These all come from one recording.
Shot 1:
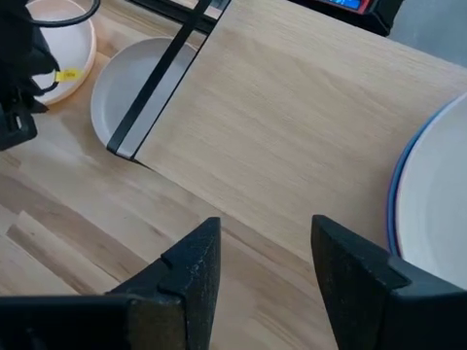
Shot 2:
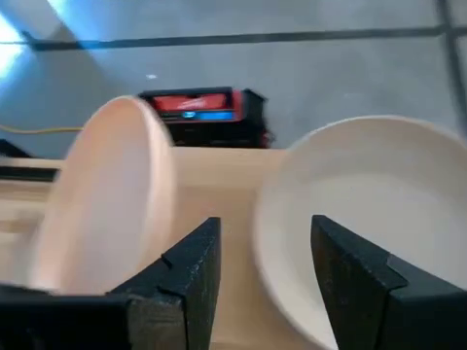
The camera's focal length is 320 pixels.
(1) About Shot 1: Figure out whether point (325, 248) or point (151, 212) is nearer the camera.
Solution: point (325, 248)
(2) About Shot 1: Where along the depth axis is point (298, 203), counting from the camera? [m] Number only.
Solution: 0.253
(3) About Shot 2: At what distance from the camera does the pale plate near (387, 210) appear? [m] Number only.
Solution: 0.287
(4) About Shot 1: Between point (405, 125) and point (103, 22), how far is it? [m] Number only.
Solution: 0.483
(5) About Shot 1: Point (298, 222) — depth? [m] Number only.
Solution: 0.250
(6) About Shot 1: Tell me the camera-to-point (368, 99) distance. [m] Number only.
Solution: 0.258
